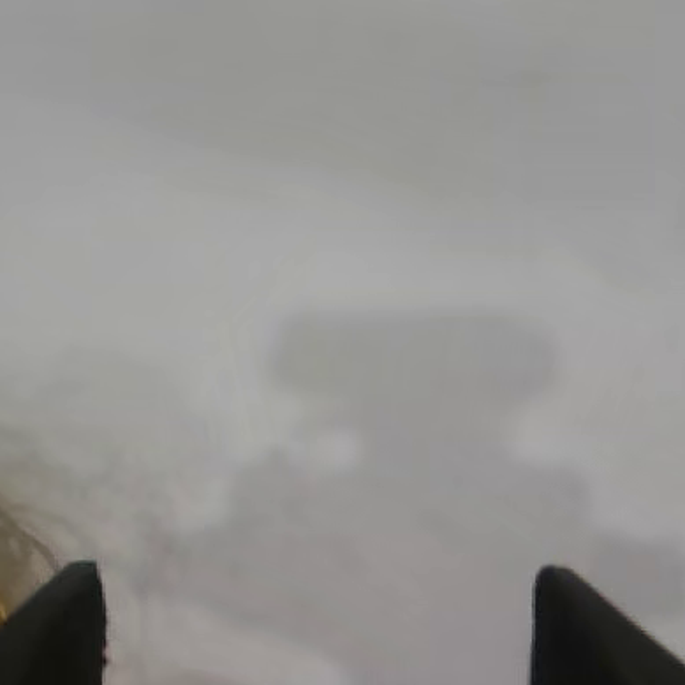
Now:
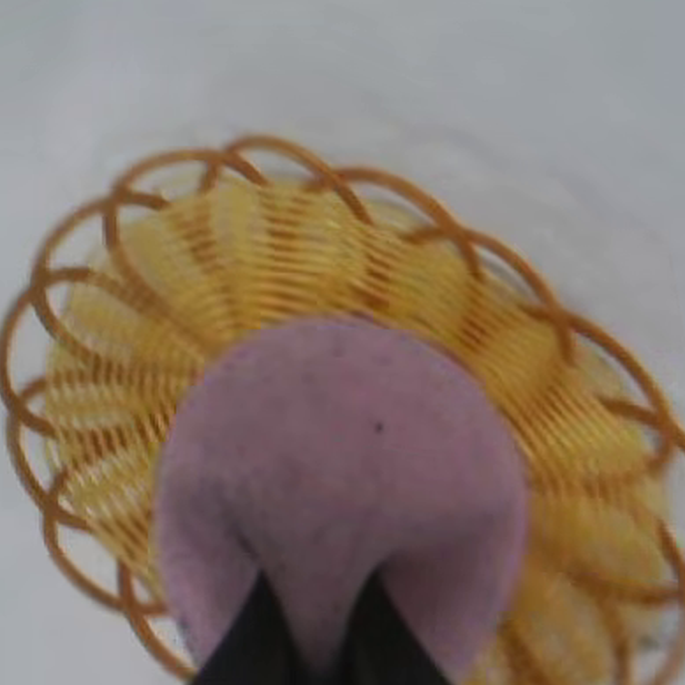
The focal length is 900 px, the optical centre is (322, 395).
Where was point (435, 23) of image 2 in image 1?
out of view
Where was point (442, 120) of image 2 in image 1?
out of view
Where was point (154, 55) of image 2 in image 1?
out of view
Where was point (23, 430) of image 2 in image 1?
out of view
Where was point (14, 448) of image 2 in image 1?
out of view
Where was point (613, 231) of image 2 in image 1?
out of view
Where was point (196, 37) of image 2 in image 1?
out of view
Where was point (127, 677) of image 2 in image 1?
out of view
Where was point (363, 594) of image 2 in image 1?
on the gripper
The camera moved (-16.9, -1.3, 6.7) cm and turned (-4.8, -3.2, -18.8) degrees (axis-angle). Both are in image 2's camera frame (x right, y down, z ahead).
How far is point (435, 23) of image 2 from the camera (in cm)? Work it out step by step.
Match in image 1: out of view, so can't triangulate
Depth ≈ 25.3 cm
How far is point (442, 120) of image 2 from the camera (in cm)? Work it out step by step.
Match in image 1: out of view, so can't triangulate
Depth ≈ 25.1 cm
